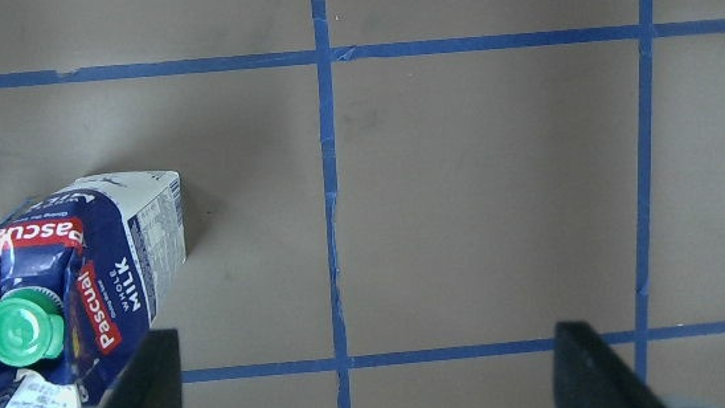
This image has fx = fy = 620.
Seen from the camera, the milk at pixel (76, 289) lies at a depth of 27.8cm.
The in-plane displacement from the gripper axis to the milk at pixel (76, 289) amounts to 12.1cm to the left and 3.3cm down.
